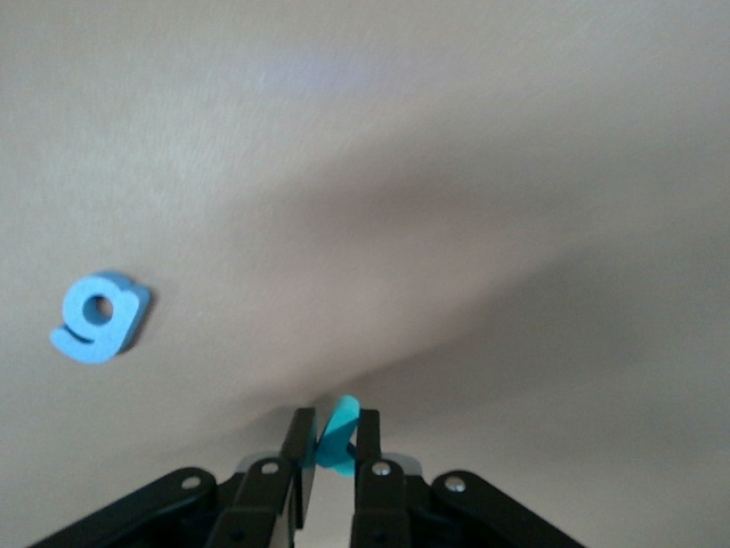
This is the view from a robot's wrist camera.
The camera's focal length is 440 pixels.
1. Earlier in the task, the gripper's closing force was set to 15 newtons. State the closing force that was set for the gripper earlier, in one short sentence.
The closing force was set to 15 newtons.
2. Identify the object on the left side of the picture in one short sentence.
It is a blue letter g, which could also be read as a number 9.
3. Which is closer: the spot at column 550, row 437, the small teal letter at column 338, row 438?
The small teal letter at column 338, row 438
4. Find the distance between the spot at column 345, row 155 and the camera.
15.1 centimeters
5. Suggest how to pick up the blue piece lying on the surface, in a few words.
Grip its outer edges gently.
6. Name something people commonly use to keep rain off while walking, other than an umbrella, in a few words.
A hooded raincoat.
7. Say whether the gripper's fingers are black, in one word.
Yes
